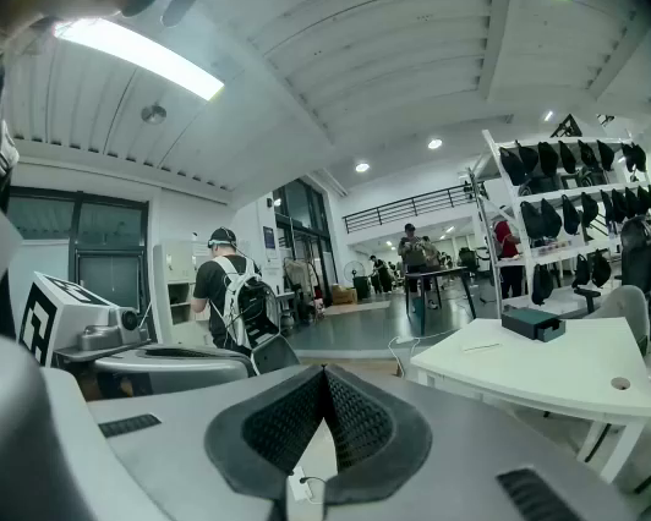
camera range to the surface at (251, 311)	1.13 m.
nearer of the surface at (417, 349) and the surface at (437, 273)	The surface at (417, 349).
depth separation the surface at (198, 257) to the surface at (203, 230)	0.51 m.
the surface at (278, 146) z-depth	2.14 m.
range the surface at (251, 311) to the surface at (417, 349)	1.68 m.
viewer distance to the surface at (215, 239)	1.23 m.
